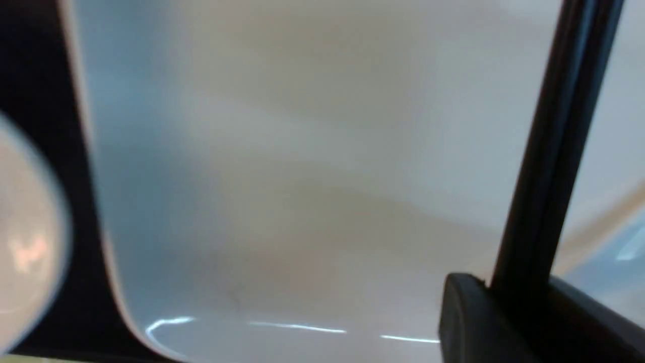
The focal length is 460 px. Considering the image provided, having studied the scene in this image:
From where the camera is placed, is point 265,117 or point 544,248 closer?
point 544,248

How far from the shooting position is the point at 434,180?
15.9 centimetres

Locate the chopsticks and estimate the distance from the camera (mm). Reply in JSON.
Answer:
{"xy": [555, 150], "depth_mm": 94}

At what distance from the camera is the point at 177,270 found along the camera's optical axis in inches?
6.83

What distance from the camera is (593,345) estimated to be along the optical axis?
87 millimetres

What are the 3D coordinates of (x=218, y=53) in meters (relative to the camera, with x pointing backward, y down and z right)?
(-0.130, -0.038, -0.029)

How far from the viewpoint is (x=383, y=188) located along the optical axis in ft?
0.523

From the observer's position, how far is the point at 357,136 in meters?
0.147

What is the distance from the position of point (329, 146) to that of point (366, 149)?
1.2cm

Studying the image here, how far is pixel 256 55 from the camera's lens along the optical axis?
13.0 cm

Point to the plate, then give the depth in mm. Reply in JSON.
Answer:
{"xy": [282, 201], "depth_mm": 160}

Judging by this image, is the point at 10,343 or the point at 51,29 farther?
the point at 10,343

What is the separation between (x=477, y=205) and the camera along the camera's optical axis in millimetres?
166

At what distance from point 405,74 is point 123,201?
10.2 cm

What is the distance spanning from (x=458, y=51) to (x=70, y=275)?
0.534 feet

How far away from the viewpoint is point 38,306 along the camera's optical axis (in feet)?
0.597

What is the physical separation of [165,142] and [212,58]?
32 millimetres

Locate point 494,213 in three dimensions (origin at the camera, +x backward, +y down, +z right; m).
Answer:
(-0.169, 0.010, 0.064)

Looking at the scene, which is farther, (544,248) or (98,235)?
(98,235)
